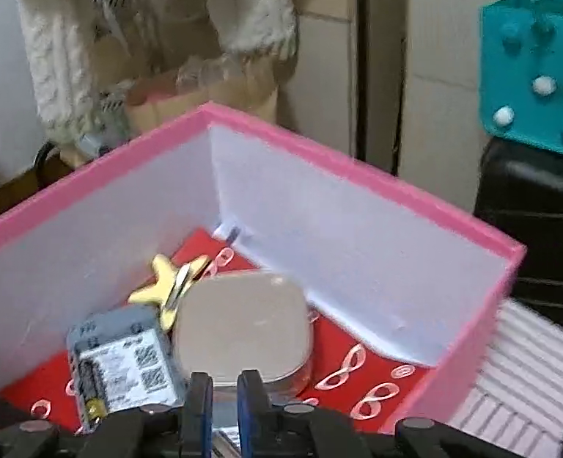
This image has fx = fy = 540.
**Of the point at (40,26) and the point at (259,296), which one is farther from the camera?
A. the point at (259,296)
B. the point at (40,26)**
B

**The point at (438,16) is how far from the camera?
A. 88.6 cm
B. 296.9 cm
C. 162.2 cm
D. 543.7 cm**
A

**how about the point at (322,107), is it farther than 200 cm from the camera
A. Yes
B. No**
B

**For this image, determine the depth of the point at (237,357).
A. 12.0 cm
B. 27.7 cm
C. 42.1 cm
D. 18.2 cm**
B

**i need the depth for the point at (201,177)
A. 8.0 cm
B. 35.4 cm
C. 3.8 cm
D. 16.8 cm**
B

